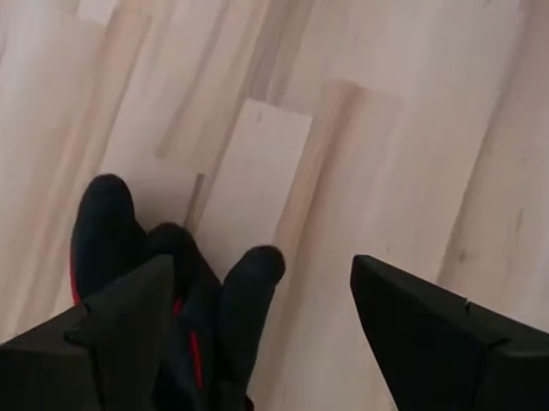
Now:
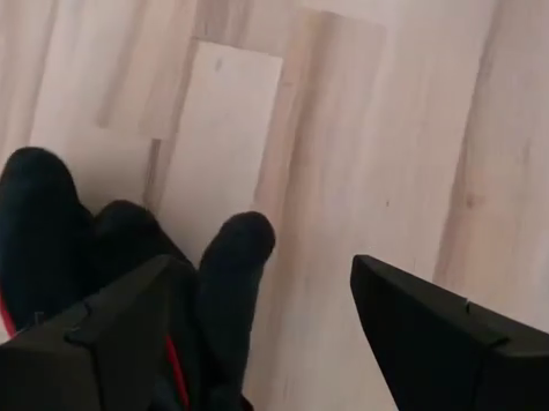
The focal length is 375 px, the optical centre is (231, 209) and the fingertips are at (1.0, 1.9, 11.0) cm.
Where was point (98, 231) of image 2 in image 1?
[150, 246]
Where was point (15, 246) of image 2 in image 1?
[90, 252]
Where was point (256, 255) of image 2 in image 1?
[268, 281]
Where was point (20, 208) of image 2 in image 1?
[97, 223]
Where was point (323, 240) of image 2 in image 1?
[330, 273]
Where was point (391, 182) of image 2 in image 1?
[394, 231]
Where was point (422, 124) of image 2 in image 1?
[426, 183]
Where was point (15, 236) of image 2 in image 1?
[90, 245]
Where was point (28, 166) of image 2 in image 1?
[103, 191]
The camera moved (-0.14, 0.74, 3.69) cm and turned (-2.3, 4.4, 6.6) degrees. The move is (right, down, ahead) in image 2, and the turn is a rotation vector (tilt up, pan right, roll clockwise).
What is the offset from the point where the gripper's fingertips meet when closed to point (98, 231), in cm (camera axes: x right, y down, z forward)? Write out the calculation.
Same point in image 1: (150, 246)
Lens distortion: small
Corrected for the turn = (150, 246) rotated by (2.3, -4.4, -6.6) degrees = (124, 242)
Parallax in x = 124 - 98 = 26 px
Pixels from centre = 124 - 231 = -107 px
Depth = (focal length · move right - pixels from centre · move ahead) / parallax = (375 · (-0.14) - (-107) · 3.69) / 26 = (-52.5 - (-394.83)) / 26 = 342.33 / 26 = 13.2 cm
Right of the camera = (x - centre x) · depth / focal length = (98 - 231) · 13.2 / 375 = -4.7 cm
Down from the camera = (y - centre y) · depth / focal length = (231 - 209) · 13.2 / 375 = 0.8 cm
Offset = (right, down, depth) - fingertips = (-4.7, 0.8, 13.2) - (1.0, 1.9, 11.0) = (-5.7, -1.1, 2.2) cm
Is that point where the fingertips would close? no
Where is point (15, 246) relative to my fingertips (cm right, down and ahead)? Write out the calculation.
Same point in image 1: (90, 252)
Lens distortion: small
Corrected for the turn = (90, 252) rotated by (2.3, -4.4, -6.6) degrees = (62, 256)
Parallax in x = 62 - 15 = 47 px
Pixels from centre = 62 - 231 = -169 px
Depth = (focal length · move right - pixels from centre · move ahead) / parallax = (375 · (-0.14) - (-169) · 3.69) / 47 = (-52.5 - (-623.61)) / 47 = 571.11 / 47 = 12.2 cm
Right of the camera = (x - centre x) · depth / focal length = (15 - 231) · 12.2 / 375 = -7.0 cm
Down from the camera = (y - centre y) · depth / focal length = (246 - 209) · 12.2 / 375 = 1.2 cm
Offset = (right, down, depth) - fingertips = (-7.0, 1.2, 12.2) - (1.0, 1.9, 11.0) = (-8.0, -0.7, 1.2) cm
Is that point where the fingertips would close? no
